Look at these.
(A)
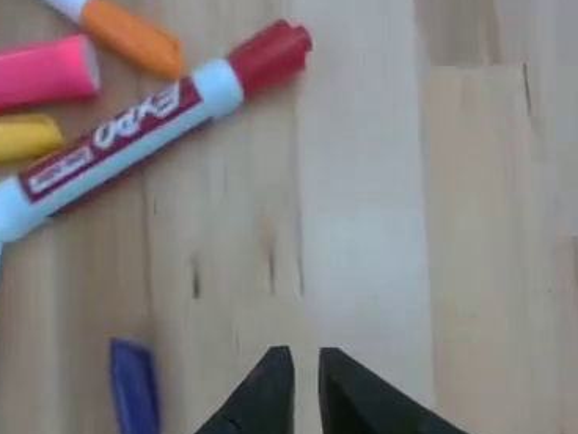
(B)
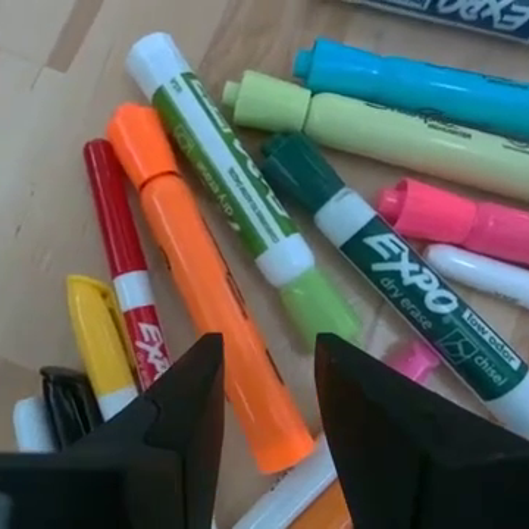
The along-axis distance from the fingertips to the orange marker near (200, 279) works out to 40 millimetres.
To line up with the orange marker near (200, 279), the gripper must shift left.
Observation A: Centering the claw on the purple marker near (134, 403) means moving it 51 millimetres to the left and 42 millimetres down.
